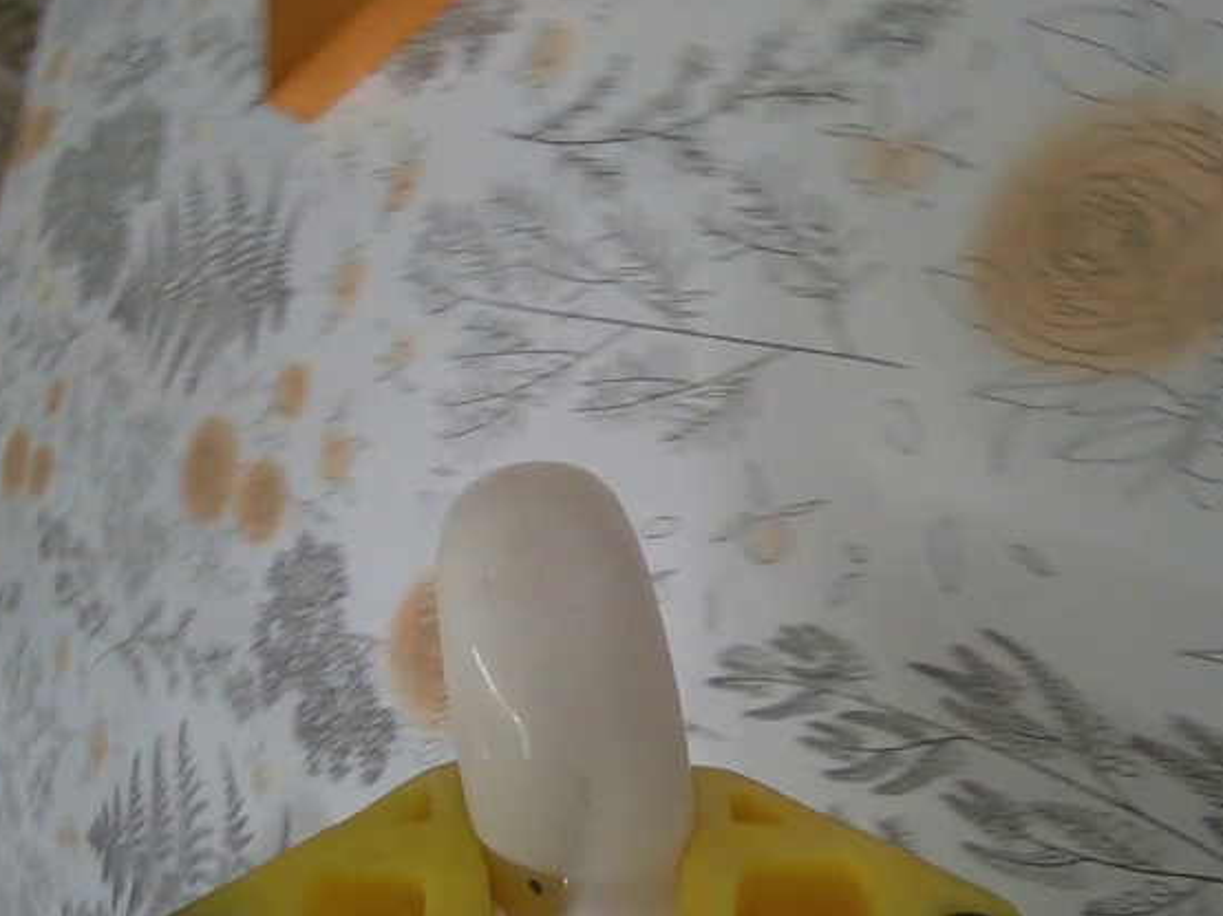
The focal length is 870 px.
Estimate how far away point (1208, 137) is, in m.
0.133
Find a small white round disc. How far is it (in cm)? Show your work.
Position in the image: (541, 696)
Edge pixels: (452, 733), (674, 684)
Span in pixels = sqrt((674 - 452)**2 + (733 - 684)**2) = 227 px
Physical span ~ 2.0 cm
Depth = focal length * physical span / span in pixels = 870 * 2.0 / 227 = 7.7 cm
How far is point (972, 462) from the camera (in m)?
0.149
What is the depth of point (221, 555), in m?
0.309
